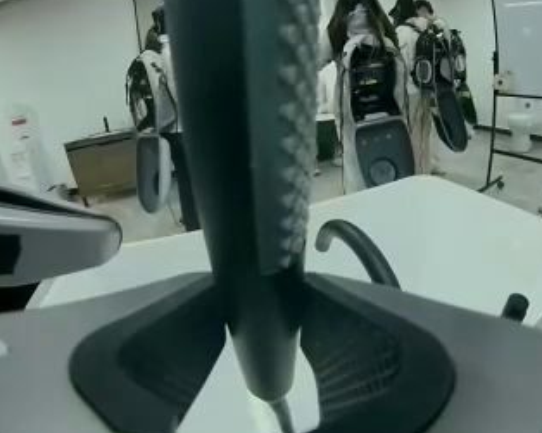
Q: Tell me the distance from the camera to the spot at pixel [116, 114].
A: 2.555 m
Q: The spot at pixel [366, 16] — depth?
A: 0.939 m
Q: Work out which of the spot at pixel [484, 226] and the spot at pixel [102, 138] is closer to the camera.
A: the spot at pixel [484, 226]
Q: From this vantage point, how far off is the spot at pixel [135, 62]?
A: 1.001 m
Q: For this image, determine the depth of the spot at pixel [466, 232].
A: 0.677 m
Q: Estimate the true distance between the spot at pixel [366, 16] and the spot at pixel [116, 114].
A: 2.785 m
